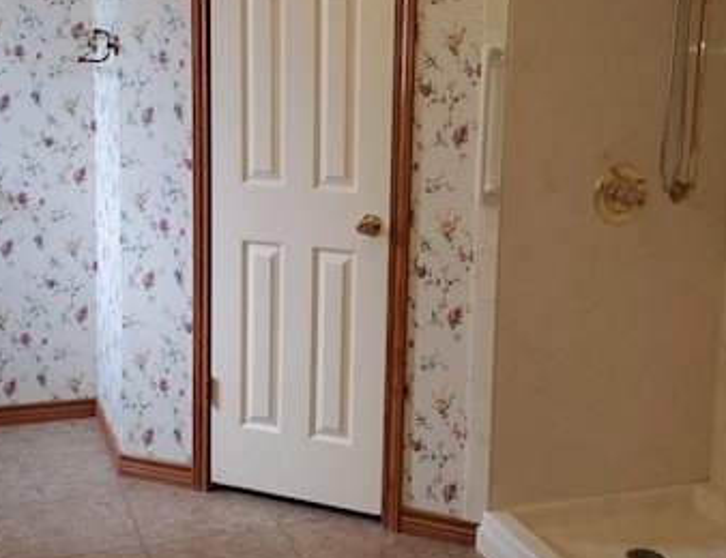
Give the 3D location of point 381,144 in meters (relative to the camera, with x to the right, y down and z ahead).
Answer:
(0.05, -0.38, 3.04)

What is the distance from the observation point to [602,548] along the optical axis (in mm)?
2987

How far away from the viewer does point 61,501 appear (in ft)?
11.1

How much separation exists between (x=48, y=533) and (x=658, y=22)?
7.43 ft

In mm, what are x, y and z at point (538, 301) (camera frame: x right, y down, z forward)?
(494, 63, 2996)

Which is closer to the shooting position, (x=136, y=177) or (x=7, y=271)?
(x=136, y=177)

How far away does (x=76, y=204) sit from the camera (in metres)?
3.98

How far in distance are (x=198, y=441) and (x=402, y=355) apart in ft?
2.51

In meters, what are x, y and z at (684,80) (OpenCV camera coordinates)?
(0.91, -0.57, 2.98)

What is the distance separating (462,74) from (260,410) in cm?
122

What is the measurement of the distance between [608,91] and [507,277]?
1.95 ft

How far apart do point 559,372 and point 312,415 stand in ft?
2.51

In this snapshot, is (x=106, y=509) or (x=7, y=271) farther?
(x=7, y=271)

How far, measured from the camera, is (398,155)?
9.90ft

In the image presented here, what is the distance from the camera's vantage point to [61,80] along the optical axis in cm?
387

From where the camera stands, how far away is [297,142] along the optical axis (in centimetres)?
314

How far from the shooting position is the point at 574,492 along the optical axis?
315 centimetres

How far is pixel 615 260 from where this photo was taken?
3.05 m

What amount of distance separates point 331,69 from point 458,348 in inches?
34.5

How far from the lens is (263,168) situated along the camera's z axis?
3.20 meters
